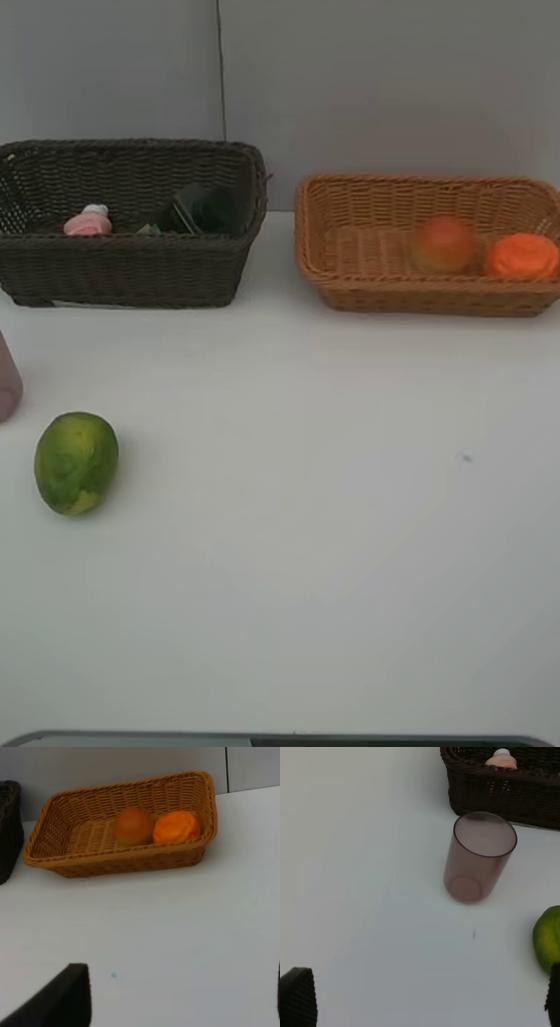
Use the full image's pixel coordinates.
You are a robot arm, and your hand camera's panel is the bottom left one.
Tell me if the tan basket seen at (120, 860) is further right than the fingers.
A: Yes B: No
B
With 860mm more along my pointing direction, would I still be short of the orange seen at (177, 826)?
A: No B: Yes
A
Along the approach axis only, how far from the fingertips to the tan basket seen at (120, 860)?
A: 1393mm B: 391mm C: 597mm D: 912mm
B
